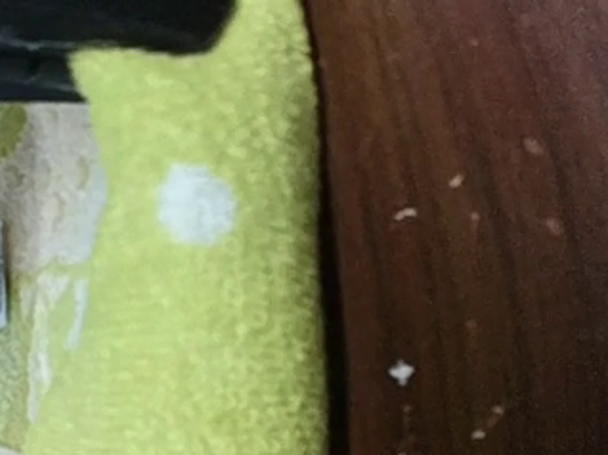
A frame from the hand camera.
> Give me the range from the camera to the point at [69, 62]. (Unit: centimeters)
Roughly 9.3 cm.
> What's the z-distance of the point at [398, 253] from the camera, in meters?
It's roughly 0.095 m from the lens.
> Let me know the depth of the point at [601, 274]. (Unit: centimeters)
Around 7.2 cm.
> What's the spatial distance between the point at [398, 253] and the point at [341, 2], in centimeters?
Best guess: 4.7 cm.
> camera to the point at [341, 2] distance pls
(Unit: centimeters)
11.0 cm, roughly.
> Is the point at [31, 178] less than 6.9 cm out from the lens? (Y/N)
N.
